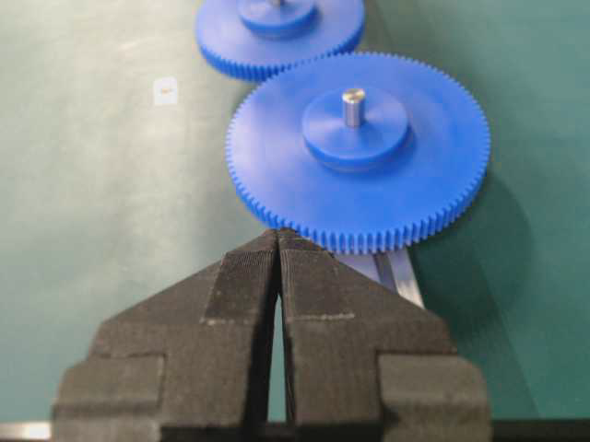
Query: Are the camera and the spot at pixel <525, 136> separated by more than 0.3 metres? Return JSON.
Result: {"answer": true}
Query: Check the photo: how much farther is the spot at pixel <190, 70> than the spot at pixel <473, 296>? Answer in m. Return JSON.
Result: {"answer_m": 0.160}
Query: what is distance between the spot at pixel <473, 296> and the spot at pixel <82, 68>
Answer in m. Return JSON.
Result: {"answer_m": 0.379}
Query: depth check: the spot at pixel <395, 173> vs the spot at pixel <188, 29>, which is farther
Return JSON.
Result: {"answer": "spot at pixel <188, 29>"}
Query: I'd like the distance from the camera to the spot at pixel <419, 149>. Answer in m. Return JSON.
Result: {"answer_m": 0.341}
